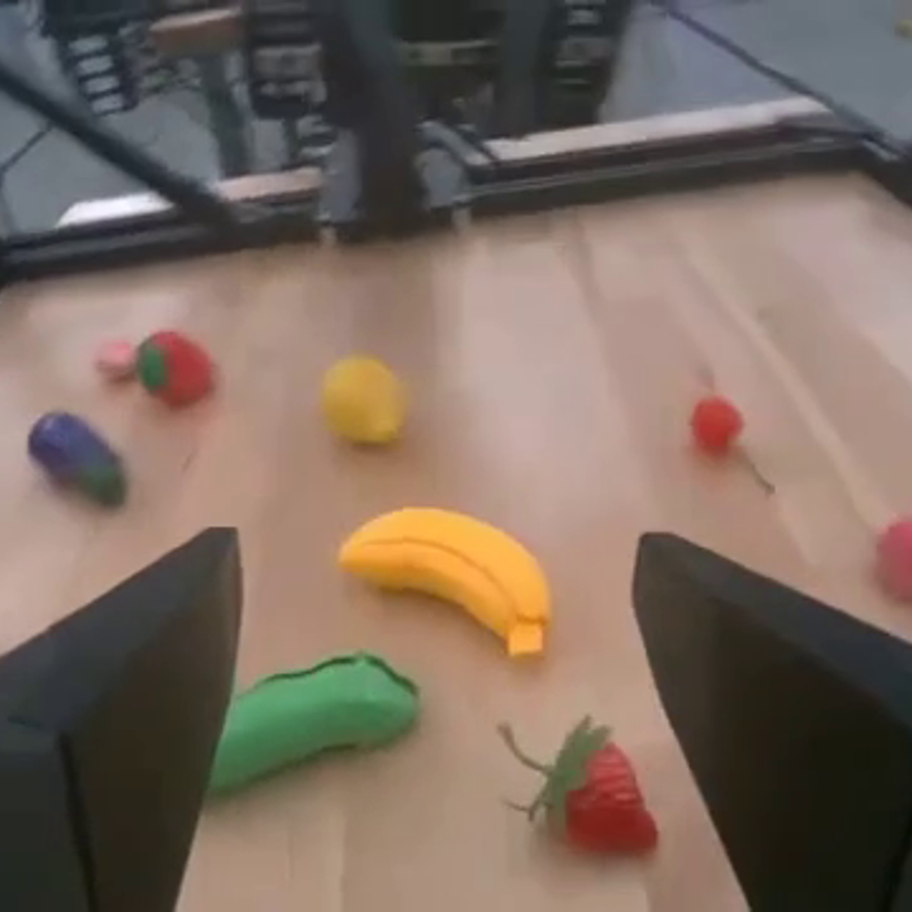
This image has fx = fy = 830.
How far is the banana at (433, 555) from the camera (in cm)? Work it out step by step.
Real size ≈ 8.7 cm
Edge pixels: (368, 522), (550, 616)
Size in the image = √((550 - 368)² + (616 - 522)²) = 205 px
Depth = focal length · real size / size in the image = 830 · 8.7 / 205 = 35.2 cm
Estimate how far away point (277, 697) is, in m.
0.291
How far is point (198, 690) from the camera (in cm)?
8.7
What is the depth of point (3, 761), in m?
0.052
